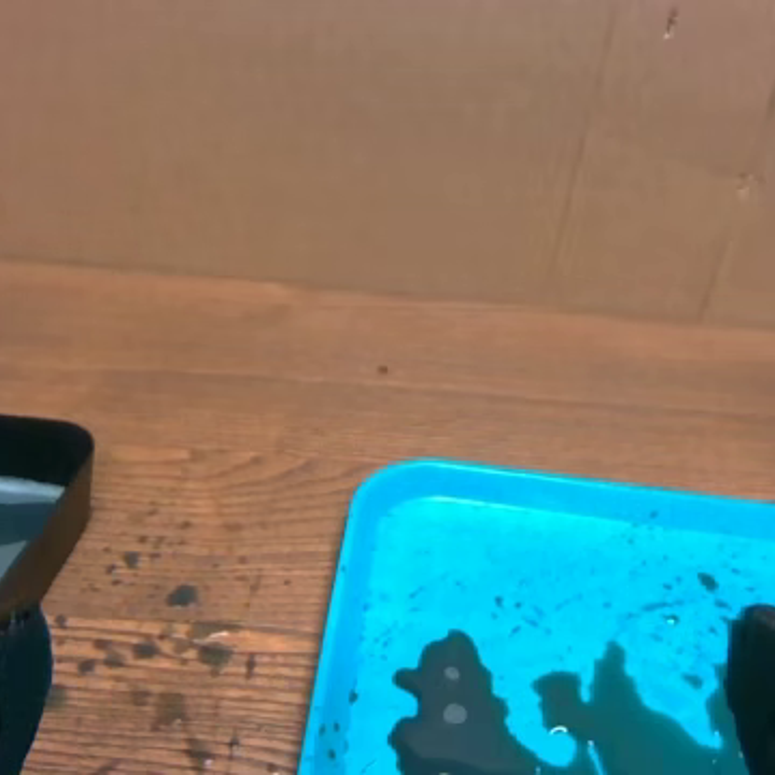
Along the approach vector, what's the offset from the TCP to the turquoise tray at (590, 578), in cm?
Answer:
19.1 cm
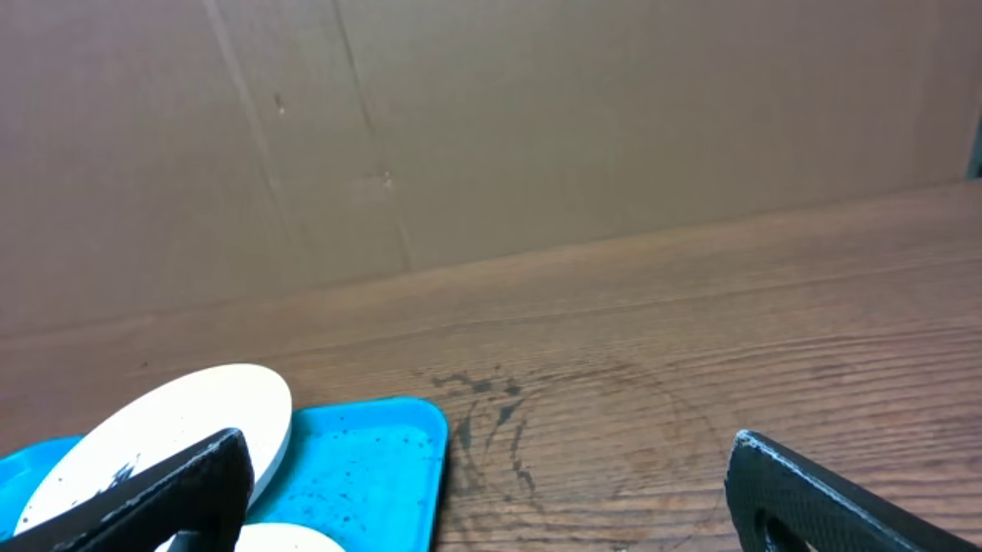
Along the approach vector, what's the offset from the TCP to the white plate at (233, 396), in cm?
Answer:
26.5 cm
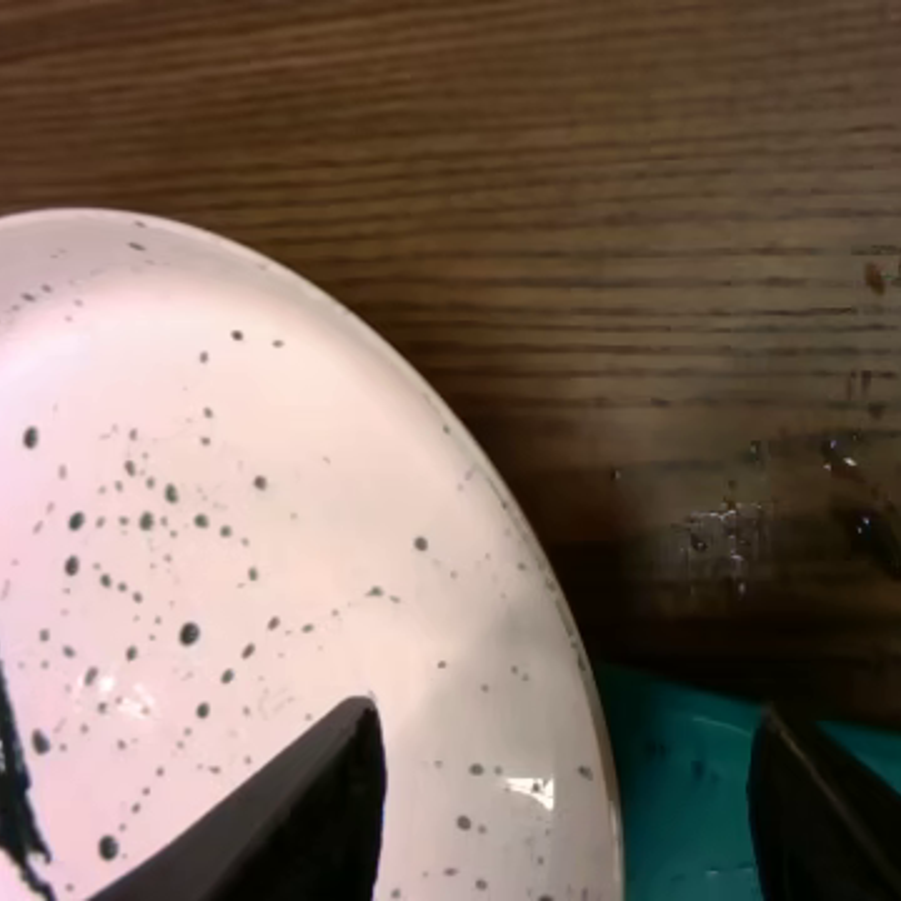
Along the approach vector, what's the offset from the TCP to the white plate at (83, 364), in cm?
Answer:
7.8 cm
